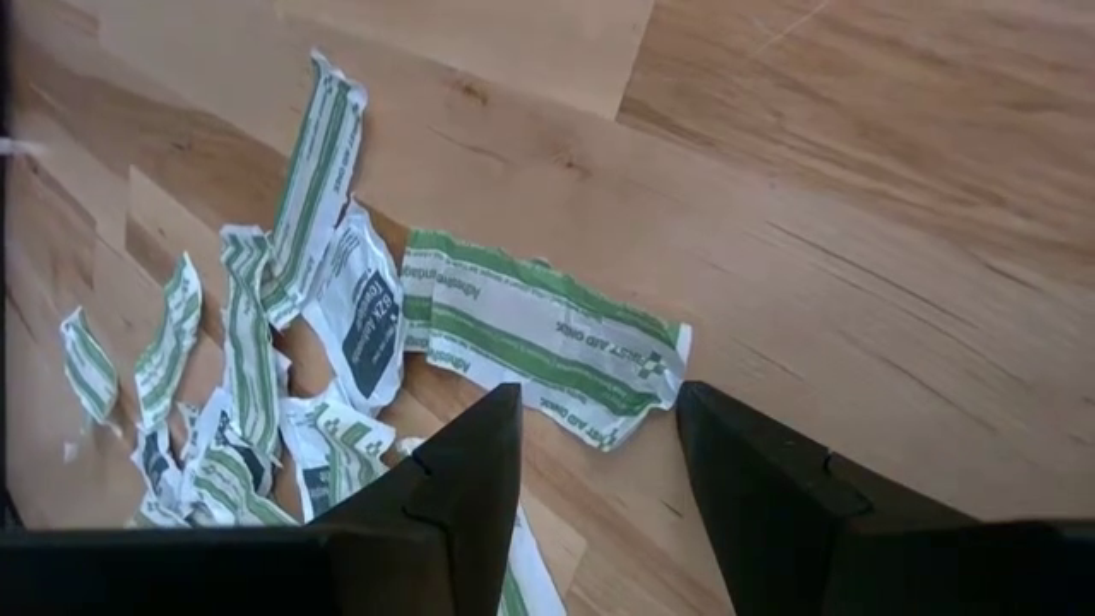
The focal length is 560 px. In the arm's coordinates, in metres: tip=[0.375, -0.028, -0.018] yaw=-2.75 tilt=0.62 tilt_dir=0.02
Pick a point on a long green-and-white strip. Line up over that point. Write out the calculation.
Long green-and-white strip: at (548, 343)
Where the gripper would land: (615, 400)
Gap right in the image ≈ -0.016 m
Gap up in the image ≈ 0.010 m
Image right, in the arm's axes = (cos(yaw), sin(yaw)) = (cos(-2.75), sin(-2.75)) = (-0.924, -0.382)
Image up, in the arm's axes = (-sin(yaw), cos(yaw)) = (0.382, -0.924)
Move = gap right × image right + gap up × image up = -0.016 × (-0.924, -0.382) + 0.010 × (0.382, -0.924) = (0.019, -0.003) m
Goal = tip + move = (0.375, -0.028) + (0.019, -0.003) = (0.394, -0.031) m
Distance to move = √(0.019² + (-0.003)²) = 0.019 m
Lined up already (within 0.02 m)? 0.019 < 0.02, so yes
